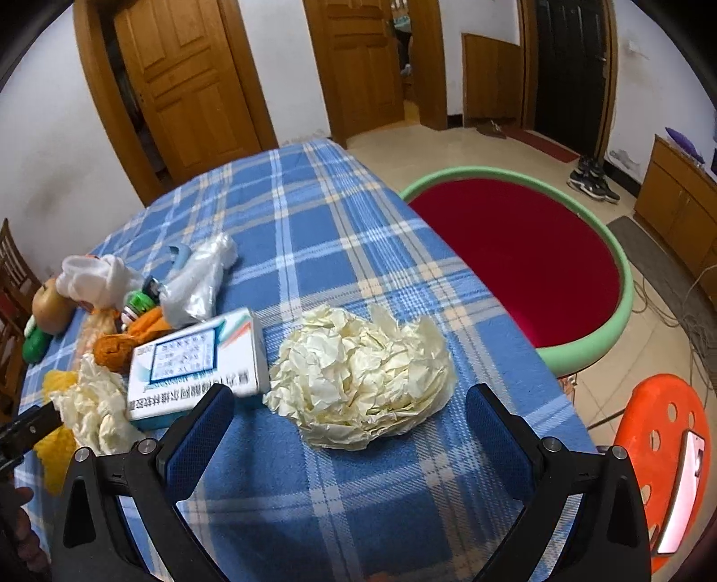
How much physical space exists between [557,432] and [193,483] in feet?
0.490

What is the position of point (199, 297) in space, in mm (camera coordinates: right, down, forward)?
(-95, -5, 154)

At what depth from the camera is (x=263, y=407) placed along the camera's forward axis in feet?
0.408

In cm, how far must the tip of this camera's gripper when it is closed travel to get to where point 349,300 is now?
4.9

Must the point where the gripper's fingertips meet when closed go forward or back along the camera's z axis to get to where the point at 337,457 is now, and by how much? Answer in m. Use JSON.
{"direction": "back", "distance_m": 0.023}

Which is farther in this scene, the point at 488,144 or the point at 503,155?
the point at 488,144

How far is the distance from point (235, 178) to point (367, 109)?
209.5 cm

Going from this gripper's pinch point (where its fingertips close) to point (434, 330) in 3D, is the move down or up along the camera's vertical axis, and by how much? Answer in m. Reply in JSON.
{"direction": "up", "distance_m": 0.028}

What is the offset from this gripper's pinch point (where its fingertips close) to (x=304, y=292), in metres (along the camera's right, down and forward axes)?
(-0.030, -0.045, 0.038)

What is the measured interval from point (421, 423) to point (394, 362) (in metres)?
0.041

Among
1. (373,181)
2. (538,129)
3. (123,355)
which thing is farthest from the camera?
(538,129)

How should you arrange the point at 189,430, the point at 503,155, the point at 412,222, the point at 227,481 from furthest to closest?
1. the point at 503,155
2. the point at 412,222
3. the point at 227,481
4. the point at 189,430

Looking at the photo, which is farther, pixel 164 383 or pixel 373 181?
pixel 373 181

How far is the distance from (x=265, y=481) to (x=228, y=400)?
1.63 inches

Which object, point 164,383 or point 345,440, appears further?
point 164,383

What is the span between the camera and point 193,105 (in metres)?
1.282

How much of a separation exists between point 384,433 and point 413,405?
1.4cm

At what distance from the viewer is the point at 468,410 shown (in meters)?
0.104

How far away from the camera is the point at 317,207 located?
0.227 m

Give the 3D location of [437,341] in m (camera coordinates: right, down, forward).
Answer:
(0.031, 0.013, 0.098)

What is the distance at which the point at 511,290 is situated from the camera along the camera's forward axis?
0.341 meters

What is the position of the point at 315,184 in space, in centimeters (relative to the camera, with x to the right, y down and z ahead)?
(-3.7, -12.1, 25.4)

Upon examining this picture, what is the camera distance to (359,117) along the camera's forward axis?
5.978 feet

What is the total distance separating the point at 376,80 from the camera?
5.487 feet

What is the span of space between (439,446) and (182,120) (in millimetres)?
2224

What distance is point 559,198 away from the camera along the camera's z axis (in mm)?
226

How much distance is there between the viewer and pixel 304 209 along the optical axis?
0.228 m
